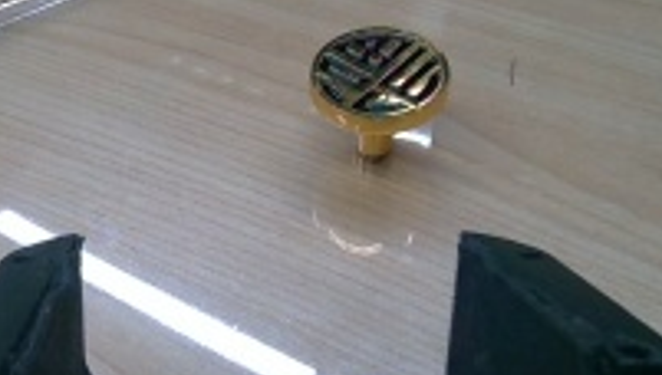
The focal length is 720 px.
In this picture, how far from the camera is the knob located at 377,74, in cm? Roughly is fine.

18

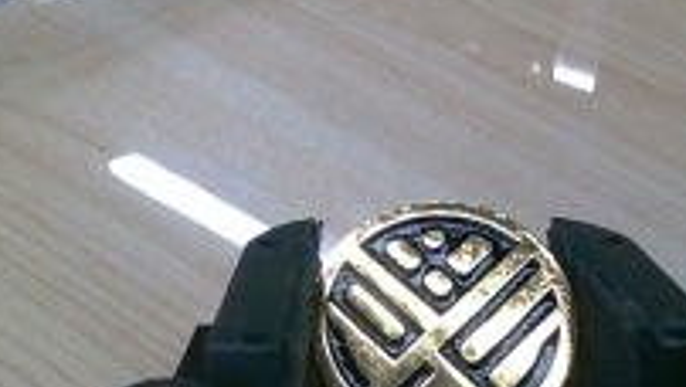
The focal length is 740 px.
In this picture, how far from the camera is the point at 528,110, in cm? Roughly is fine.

16

